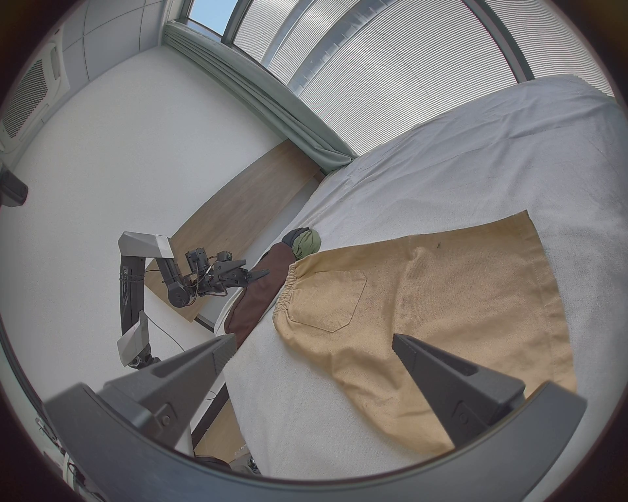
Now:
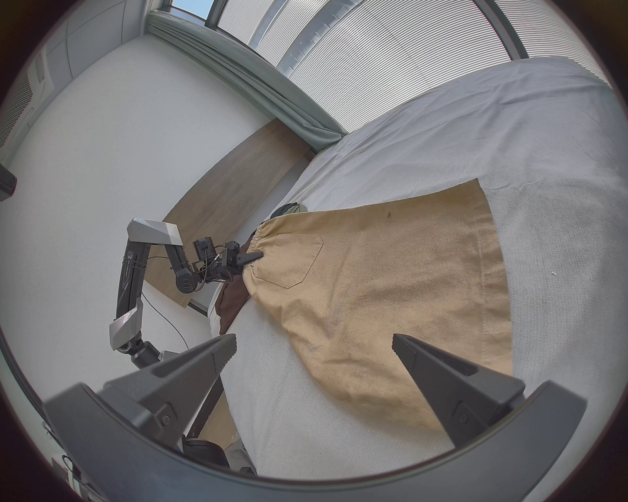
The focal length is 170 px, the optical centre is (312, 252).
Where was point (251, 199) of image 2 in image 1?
[261, 218]
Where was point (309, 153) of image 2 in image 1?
[319, 174]
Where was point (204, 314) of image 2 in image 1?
[210, 329]
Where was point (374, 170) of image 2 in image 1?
[387, 203]
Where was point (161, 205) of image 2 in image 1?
[173, 220]
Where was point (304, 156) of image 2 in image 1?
[314, 177]
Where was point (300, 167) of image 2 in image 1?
[310, 188]
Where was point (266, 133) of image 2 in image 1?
[278, 154]
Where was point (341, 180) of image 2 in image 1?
[354, 209]
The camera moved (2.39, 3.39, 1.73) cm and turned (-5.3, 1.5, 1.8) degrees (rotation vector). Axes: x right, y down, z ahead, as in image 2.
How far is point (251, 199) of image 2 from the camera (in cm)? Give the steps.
Match in image 1: (261, 218)
Lens distortion: small
Corrected for the turn = (261, 218) rotated by (5.3, -1.5, -1.8) degrees = (254, 203)
Disparity in y = 203 − 199 = 4 px, too small to triangulate
Depth ≈ 104.7 cm
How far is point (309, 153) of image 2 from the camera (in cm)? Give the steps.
Match in image 1: (319, 174)
Lens distortion: too large to triangulate
Depth ≈ 132.5 cm
